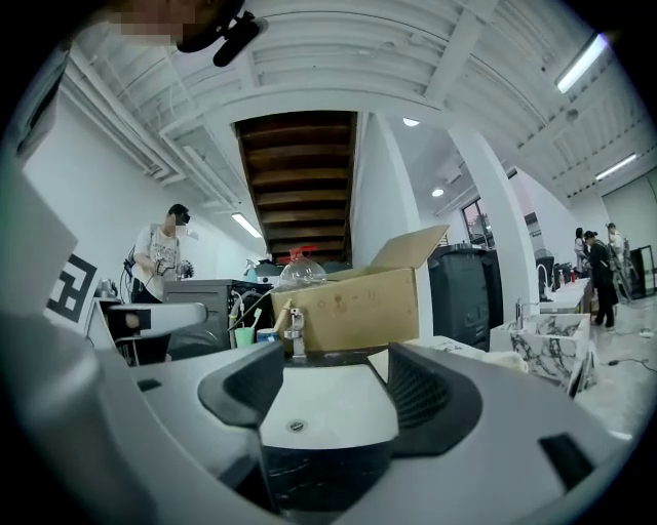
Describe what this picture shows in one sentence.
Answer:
A wide fisheye view past dark gripper jaws shows a white sink with a cluttered counter behind it, in a white-walled workspace where a few people stand in the background.
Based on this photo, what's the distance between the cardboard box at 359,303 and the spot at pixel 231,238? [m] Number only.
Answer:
3.68
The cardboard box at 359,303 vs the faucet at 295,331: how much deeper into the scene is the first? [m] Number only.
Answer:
0.14
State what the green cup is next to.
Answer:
The green cup is next to the cardboard box, on its left side.
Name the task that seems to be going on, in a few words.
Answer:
Possibly working at a sink with a gripper
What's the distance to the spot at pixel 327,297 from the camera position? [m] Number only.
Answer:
0.54
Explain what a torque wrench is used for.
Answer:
A torque wrench is used to tighten a bolt or nut to a set amount of turning force.
